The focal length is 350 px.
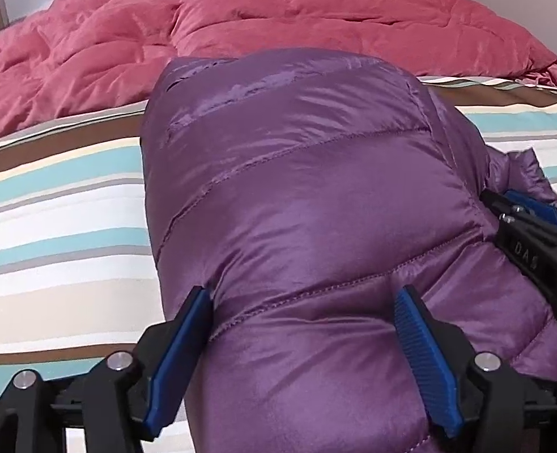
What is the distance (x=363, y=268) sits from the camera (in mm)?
115

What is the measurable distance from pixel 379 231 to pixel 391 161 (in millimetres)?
37

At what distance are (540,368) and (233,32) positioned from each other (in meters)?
0.666

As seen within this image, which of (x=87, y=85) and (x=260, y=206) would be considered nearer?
(x=260, y=206)

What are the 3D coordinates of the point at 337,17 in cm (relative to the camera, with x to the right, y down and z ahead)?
(13.0, -47.7, 68.5)

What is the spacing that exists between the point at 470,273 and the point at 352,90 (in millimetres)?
102

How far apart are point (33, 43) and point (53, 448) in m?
0.937

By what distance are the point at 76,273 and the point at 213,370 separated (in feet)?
0.538

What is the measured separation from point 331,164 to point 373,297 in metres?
0.056

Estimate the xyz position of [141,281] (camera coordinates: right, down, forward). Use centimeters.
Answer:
(-9.0, 3.7, 21.5)

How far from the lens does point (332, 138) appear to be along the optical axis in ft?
0.479

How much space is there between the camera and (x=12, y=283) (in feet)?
0.676

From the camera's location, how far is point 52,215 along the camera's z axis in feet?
0.816

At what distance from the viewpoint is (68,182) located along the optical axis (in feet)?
0.902

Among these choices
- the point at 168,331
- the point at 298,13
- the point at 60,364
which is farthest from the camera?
the point at 298,13

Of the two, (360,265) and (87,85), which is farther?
(87,85)

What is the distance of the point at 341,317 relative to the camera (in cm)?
10.9

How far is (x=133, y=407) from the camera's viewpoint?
0.068 m

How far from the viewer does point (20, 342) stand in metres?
0.179

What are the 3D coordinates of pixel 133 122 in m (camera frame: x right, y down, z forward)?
(-0.156, -0.108, 0.336)

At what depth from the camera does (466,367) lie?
0.073 meters

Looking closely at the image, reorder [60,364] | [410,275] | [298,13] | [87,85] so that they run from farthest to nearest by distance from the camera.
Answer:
[298,13]
[87,85]
[60,364]
[410,275]

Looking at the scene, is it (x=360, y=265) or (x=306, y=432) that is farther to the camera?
(x=360, y=265)
